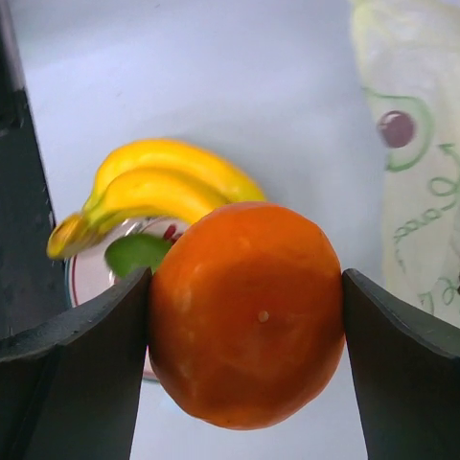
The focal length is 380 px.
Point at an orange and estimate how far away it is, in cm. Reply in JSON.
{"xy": [246, 330], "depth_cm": 12.0}
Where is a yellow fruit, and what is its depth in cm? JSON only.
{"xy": [159, 153], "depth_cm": 32.0}
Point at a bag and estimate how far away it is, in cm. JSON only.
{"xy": [457, 79], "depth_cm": 38.6}
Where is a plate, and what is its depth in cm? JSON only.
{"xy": [89, 275], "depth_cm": 35.7}
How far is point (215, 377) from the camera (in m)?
0.12
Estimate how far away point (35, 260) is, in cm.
37.1
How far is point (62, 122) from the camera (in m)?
0.40
